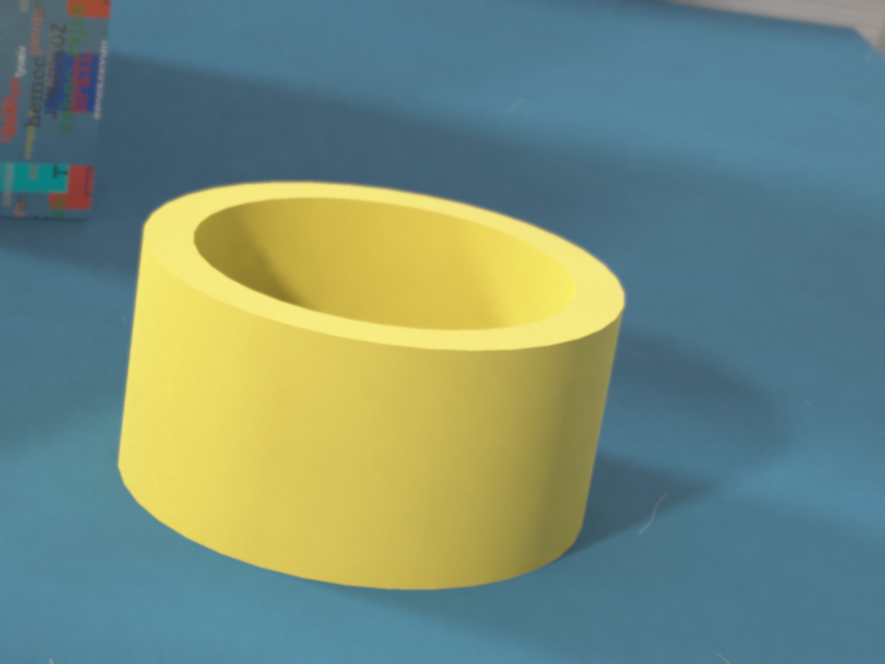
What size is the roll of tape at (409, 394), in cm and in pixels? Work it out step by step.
Physical size ≈ 9.2 cm
Endpoints: (131, 348), (600, 426)
Apparent size = sqrt((600 - 131)^2 + (426 - 348)^2) = 475 px
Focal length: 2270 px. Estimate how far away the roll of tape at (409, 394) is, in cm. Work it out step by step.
Distance = focal length * physical size / apparent size = 2270 * 9.2 / 475 = 44.0 cm
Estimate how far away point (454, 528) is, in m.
0.420
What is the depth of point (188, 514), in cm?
42.6
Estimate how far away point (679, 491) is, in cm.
48.4
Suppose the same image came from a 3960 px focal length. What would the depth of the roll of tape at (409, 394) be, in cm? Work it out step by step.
Distance = focal length * physical size / apparent size = 3960 * 9.2 / 475 = 76.7 cm
